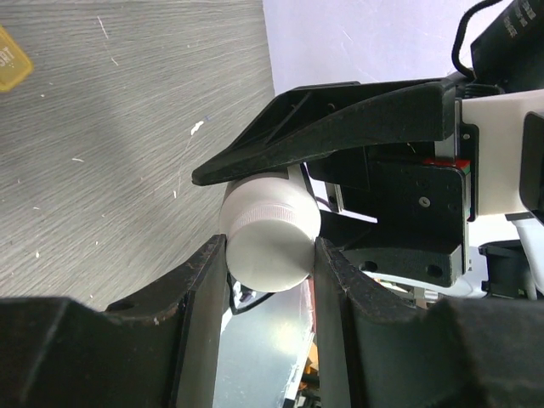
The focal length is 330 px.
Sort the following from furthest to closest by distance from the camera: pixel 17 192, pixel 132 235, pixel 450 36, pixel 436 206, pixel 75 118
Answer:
1. pixel 450 36
2. pixel 132 235
3. pixel 75 118
4. pixel 17 192
5. pixel 436 206

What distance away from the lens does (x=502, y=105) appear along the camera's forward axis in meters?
0.133

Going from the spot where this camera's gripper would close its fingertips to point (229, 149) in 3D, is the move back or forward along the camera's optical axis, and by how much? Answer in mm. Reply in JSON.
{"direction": "forward", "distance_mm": 28}

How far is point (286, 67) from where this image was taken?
64.5 cm

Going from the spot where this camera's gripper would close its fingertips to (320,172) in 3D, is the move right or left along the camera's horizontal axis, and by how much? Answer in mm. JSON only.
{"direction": "right", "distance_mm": 33}

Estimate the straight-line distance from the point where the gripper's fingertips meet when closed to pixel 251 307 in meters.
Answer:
0.424

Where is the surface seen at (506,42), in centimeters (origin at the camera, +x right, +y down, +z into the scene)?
(12.2, -8.5, 17.2)

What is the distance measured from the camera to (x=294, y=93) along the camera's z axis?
19.0cm

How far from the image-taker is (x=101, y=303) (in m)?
0.286

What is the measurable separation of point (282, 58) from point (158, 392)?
65.9 cm

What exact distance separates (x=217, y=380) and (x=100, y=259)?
11.25 inches

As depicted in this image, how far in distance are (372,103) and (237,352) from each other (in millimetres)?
489

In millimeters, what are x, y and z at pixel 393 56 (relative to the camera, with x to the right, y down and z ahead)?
(214, -264, 585)

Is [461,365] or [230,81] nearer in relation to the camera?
[461,365]

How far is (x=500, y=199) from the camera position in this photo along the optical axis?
0.496 feet

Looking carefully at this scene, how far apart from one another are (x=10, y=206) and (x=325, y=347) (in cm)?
22.5

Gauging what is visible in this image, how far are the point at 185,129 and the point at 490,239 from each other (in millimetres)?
567

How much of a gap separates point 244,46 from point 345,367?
0.526m

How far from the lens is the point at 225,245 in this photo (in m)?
0.137

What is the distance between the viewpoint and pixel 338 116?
0.145 meters

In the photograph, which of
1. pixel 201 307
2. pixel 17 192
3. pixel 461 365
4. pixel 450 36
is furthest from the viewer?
pixel 450 36

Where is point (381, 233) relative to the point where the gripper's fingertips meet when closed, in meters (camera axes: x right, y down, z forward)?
(0.062, -0.002, 0.033)

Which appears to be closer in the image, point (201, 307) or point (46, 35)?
point (201, 307)

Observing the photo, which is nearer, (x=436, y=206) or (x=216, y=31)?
(x=436, y=206)

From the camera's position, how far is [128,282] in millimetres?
313

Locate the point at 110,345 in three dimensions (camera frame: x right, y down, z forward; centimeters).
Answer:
(-2.2, 1.9, 4.4)

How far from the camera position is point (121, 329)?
46mm
